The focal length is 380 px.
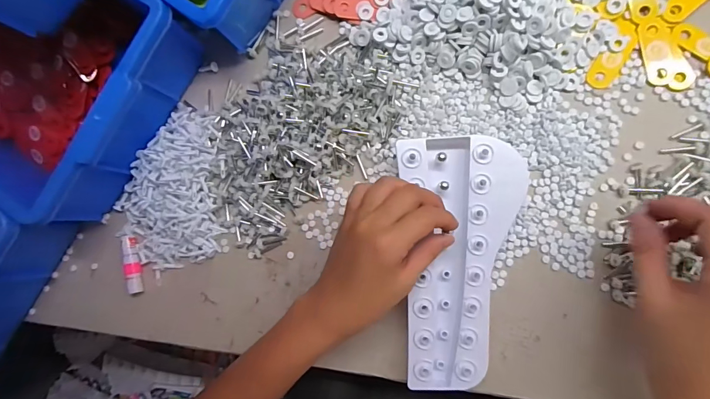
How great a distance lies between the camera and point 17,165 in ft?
1.457

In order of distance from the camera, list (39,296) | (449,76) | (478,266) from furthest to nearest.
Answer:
(39,296) > (449,76) > (478,266)

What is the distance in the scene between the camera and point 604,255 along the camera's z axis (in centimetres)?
35.8

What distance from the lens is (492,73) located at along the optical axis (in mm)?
375

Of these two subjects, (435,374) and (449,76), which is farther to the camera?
(449,76)

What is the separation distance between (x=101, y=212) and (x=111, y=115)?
0.452 feet

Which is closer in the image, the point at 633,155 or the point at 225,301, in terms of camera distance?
the point at 633,155

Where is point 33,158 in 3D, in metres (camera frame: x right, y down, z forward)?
(-0.386, -0.049, 0.453)

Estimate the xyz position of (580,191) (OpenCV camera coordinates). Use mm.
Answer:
(218, -8, 364)

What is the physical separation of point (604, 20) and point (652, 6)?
0.149ft

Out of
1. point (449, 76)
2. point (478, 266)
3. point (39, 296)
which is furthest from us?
point (39, 296)

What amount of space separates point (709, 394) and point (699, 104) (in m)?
0.257

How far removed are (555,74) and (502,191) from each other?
0.438 ft

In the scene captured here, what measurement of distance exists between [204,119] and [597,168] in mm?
413

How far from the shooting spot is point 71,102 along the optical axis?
1.449ft

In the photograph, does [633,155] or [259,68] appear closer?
[633,155]

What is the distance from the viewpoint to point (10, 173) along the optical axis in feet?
1.410

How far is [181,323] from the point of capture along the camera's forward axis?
416 mm

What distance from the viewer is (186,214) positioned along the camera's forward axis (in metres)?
0.405

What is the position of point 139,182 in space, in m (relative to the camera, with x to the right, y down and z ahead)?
(-0.240, -0.019, 0.421)

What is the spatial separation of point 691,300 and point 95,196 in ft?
1.724

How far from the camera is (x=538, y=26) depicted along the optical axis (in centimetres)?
35.2

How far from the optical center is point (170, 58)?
0.385 meters
